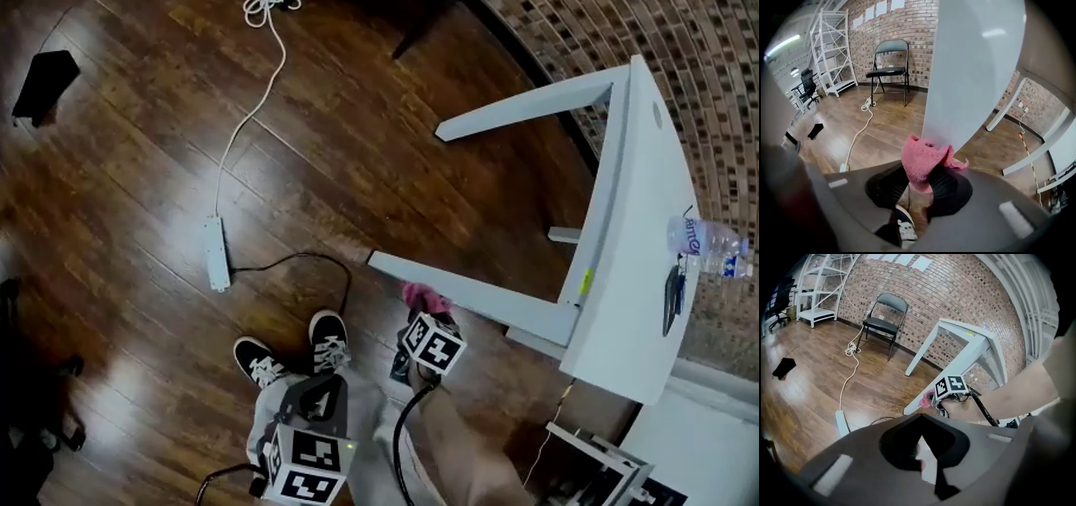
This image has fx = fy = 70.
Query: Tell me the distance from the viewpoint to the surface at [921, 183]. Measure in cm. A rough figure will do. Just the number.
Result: 9
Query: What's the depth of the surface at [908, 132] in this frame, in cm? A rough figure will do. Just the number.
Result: 62
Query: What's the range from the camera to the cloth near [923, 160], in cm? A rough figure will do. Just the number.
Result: 8
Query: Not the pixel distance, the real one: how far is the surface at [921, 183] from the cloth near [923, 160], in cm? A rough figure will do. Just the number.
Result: 4
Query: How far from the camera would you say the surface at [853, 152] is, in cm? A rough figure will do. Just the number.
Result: 44
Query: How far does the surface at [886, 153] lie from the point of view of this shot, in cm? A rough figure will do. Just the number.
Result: 48
